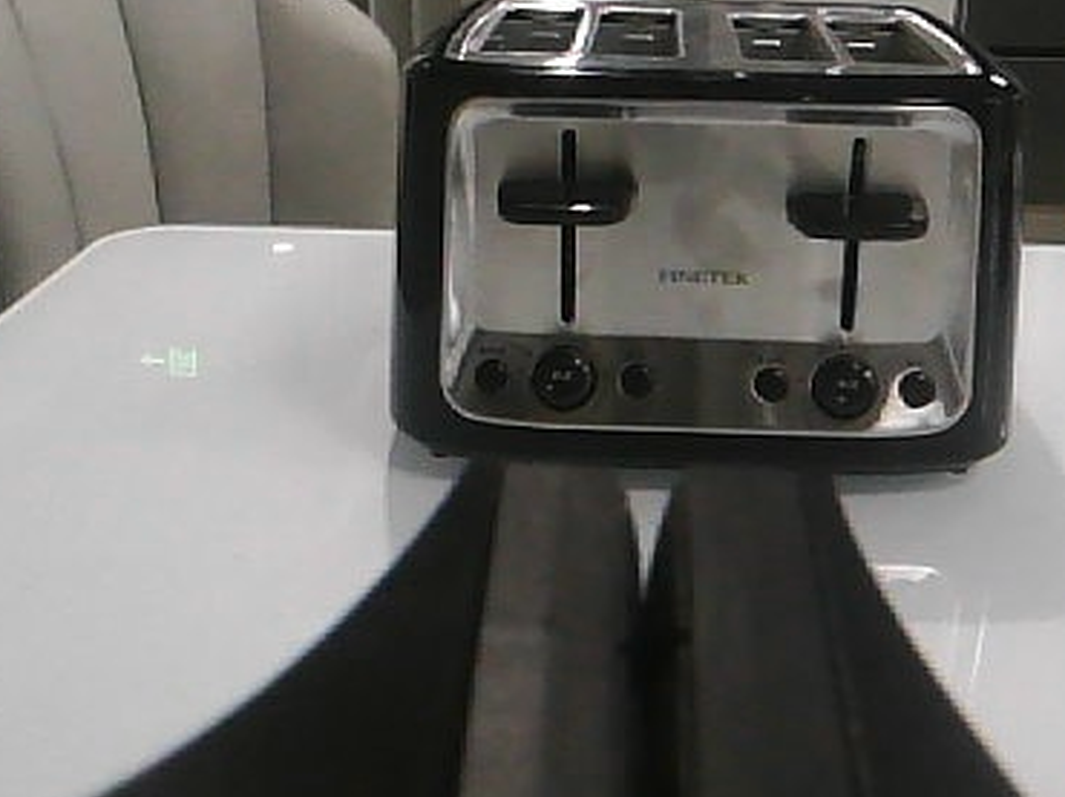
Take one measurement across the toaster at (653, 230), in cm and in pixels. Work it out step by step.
Actual span ≈ 25.0 cm
Edge pixels: (400, 221), (1018, 245)
Span in the image = √((1018 − 400)² + (245 − 221)²) = 618 px
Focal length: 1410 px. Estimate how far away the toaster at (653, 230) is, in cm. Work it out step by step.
Depth = focal length × actual span ÷ span in the image = 1410 × 25.0 ÷ 618 = 57.0 cm
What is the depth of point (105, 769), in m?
0.415
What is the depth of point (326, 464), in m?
0.608
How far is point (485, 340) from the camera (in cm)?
58.3
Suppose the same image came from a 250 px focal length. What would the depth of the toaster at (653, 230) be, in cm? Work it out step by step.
Depth = focal length × actual span ÷ span in the image = 250 × 25.0 ÷ 618 = 10.1 cm
